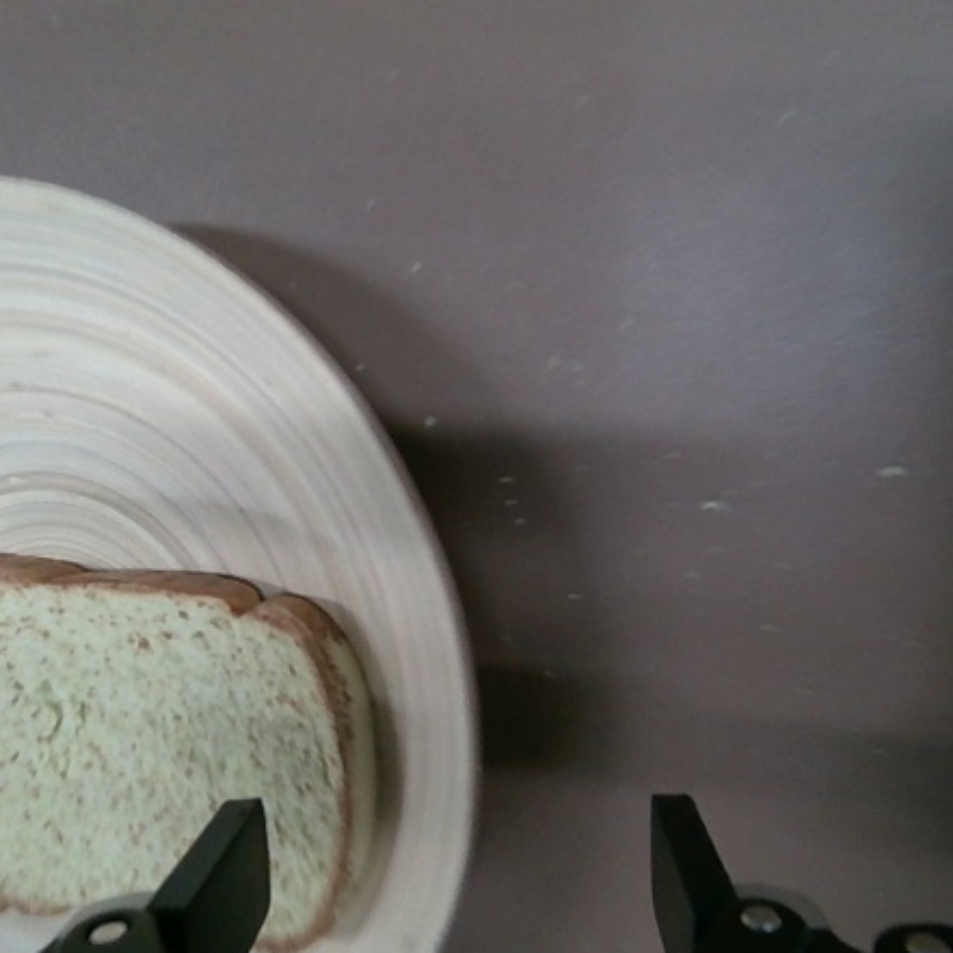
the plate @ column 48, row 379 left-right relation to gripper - left
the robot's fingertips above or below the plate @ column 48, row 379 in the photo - below
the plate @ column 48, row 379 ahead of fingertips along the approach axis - 3.9 in
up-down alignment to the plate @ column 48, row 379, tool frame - up: 3.6 in
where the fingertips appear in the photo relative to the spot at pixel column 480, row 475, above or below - below
